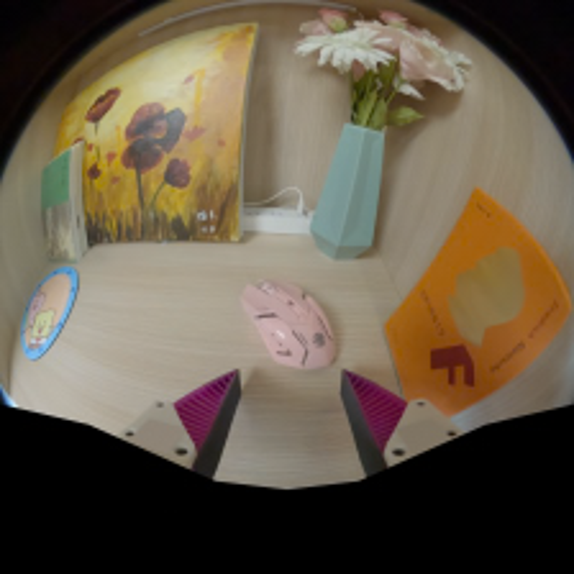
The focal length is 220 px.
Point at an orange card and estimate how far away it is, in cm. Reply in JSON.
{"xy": [475, 303], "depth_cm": 12.1}
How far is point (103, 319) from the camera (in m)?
0.21
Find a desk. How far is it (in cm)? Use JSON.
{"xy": [155, 334], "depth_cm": 21.5}
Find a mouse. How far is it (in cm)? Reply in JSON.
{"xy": [290, 324], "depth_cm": 20.3}
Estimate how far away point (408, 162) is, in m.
0.25
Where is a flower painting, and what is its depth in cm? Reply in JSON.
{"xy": [160, 142], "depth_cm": 23.5}
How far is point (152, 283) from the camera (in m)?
0.27
